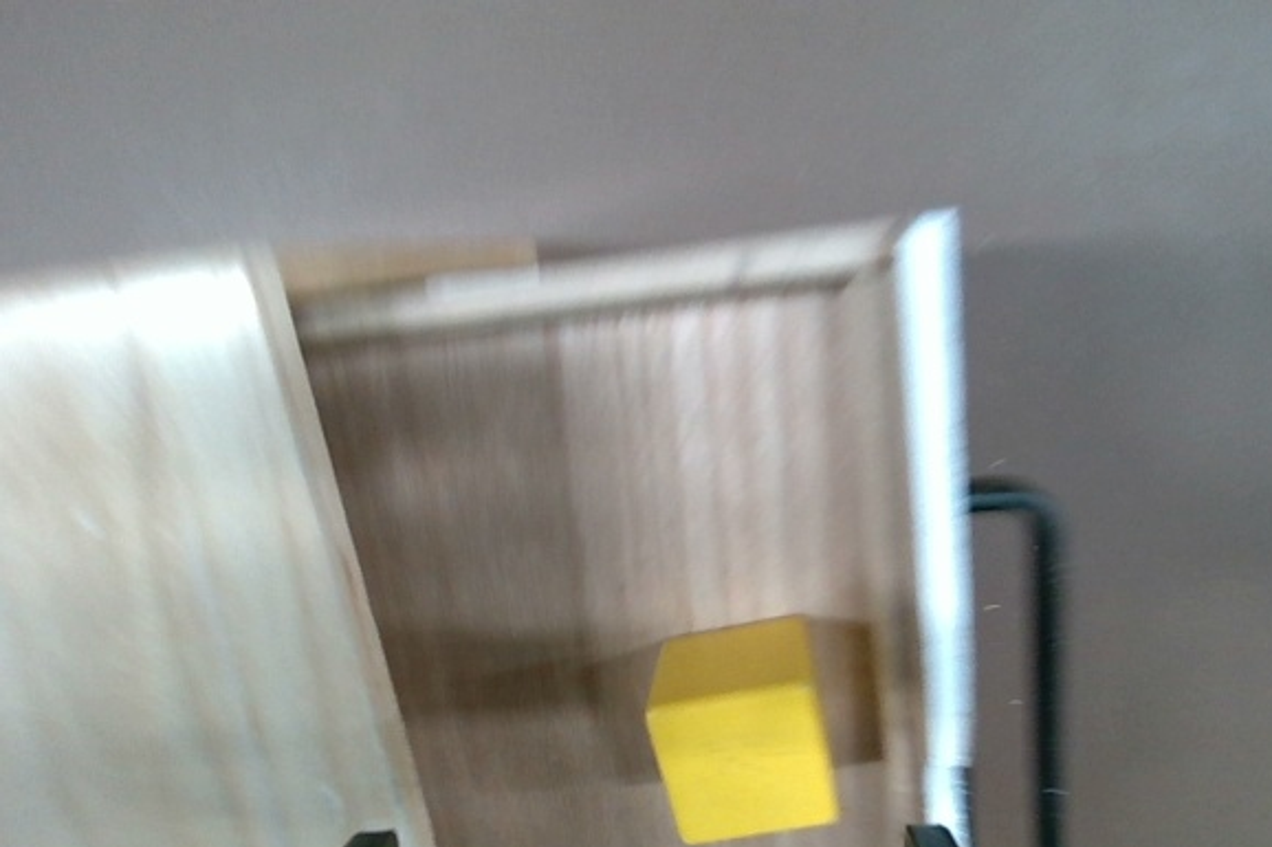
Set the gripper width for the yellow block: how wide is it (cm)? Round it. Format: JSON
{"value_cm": 5}

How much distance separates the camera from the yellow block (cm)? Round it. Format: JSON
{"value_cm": 25}

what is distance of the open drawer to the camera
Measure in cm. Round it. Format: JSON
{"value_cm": 27}

